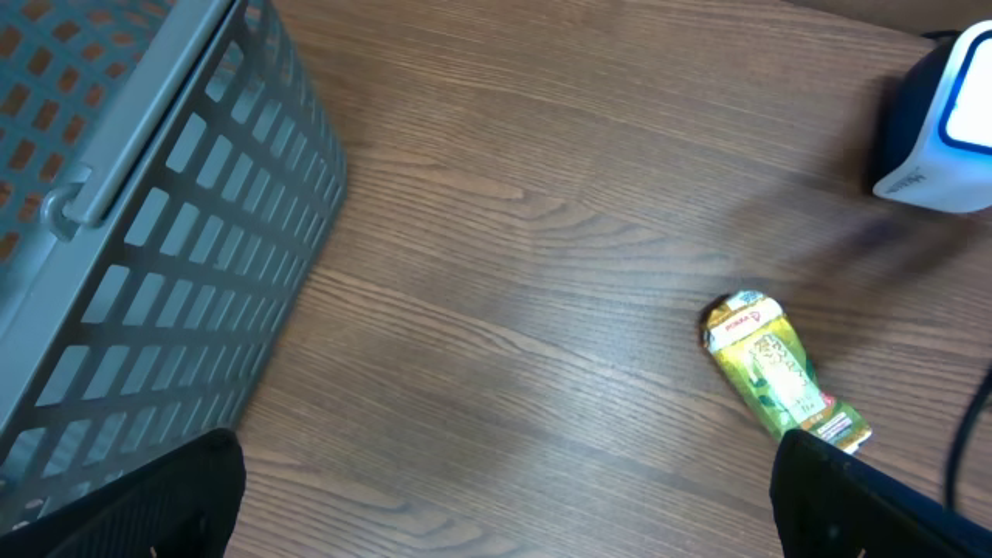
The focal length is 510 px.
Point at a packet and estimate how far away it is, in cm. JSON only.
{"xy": [752, 343], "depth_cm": 39.0}
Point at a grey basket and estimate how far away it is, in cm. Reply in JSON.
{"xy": [166, 115], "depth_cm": 19.1}
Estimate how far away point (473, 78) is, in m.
0.474
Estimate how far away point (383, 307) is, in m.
0.443
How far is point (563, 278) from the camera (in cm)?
44.0
